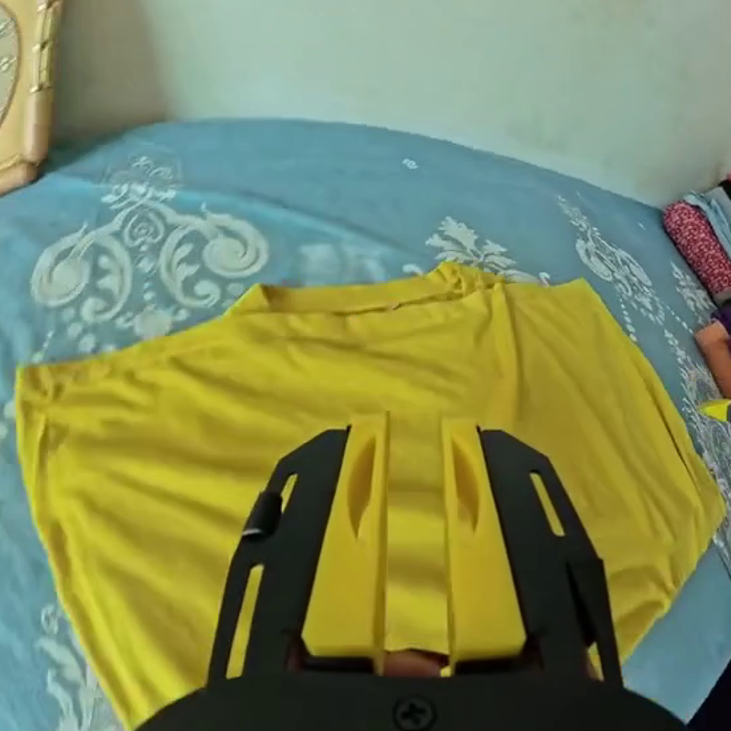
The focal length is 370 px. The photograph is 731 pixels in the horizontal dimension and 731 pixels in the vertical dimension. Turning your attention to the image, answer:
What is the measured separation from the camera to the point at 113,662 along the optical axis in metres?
0.174

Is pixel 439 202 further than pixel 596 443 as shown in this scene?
Yes

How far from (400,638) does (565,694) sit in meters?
0.243

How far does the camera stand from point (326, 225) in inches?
19.84

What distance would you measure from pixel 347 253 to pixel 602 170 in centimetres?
107.8

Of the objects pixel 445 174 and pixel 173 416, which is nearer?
pixel 173 416

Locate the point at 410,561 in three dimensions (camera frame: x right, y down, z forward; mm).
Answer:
(33, 153, 264)

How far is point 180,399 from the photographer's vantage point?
0.995 feet

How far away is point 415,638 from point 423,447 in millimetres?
165

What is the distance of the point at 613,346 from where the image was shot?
516mm

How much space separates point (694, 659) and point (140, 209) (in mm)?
967

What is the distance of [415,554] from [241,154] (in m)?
0.625

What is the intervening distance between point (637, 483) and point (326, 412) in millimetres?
388

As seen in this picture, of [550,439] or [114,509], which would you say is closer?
[114,509]

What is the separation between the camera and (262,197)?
507 mm

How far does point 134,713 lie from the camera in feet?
0.511

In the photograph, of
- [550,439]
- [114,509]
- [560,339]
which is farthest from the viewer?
[560,339]

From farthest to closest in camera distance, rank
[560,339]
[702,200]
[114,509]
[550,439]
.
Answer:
[702,200] → [560,339] → [550,439] → [114,509]

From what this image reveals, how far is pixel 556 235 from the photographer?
70.7 cm

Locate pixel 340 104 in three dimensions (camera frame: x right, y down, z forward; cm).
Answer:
(-6.5, -55.0, 69.5)

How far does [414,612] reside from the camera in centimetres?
24.1

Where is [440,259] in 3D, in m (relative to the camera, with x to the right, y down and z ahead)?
(0.105, -0.155, 0.529)

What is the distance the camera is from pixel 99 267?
0.378 m
